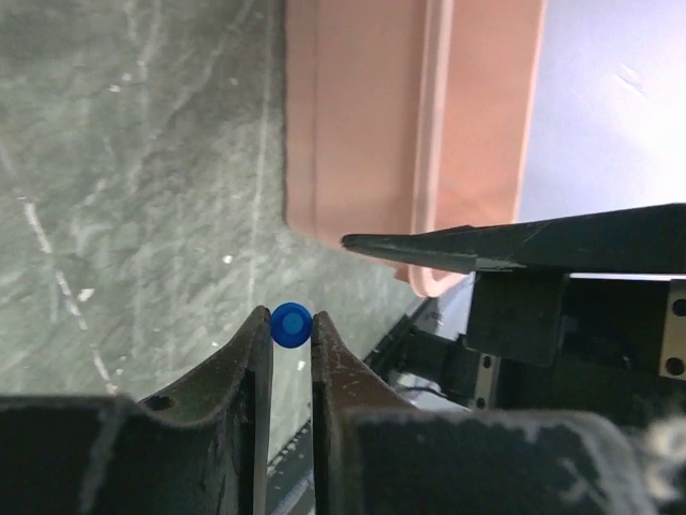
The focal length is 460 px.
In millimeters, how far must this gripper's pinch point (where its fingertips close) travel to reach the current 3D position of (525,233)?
93

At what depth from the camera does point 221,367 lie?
0.300 feet

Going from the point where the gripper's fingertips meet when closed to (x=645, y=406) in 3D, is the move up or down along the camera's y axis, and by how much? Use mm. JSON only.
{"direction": "down", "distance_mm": 31}

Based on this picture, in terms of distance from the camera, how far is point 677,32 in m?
0.57

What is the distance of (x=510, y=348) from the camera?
20.7cm

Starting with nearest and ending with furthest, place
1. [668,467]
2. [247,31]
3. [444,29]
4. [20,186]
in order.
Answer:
1. [668,467]
2. [20,186]
3. [444,29]
4. [247,31]

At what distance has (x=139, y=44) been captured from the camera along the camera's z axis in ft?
0.87

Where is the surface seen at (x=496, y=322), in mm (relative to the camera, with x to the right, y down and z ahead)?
(70, 30, 216)

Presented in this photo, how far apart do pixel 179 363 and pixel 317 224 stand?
0.15 metres

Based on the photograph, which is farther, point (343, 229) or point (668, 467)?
point (343, 229)

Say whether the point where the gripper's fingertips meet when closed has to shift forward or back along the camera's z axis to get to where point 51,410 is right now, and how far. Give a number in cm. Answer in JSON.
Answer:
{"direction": "back", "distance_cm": 11.6}

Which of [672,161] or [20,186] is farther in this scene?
[672,161]

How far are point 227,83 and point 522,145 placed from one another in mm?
279

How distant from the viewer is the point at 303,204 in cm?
37.9

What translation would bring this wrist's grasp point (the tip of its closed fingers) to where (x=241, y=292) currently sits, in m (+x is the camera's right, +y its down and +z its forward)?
(-0.068, 0.010, 0.228)

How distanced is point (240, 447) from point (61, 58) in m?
0.24

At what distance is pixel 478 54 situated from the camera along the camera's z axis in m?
0.45

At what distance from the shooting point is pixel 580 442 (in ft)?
0.11

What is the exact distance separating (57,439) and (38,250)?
25.4 centimetres

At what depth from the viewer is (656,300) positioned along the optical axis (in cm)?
17.7

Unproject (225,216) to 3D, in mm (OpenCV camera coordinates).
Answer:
(-89, -31, 346)

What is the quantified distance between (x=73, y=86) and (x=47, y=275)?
10.4cm

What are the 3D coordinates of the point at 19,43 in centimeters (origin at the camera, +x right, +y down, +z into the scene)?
(-15.7, -10.4, 21.4)

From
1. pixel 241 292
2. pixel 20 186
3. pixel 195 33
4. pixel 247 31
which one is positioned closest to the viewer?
pixel 20 186

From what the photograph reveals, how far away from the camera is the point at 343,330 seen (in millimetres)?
521

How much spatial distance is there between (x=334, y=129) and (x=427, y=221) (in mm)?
100

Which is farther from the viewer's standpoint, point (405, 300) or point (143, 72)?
point (405, 300)
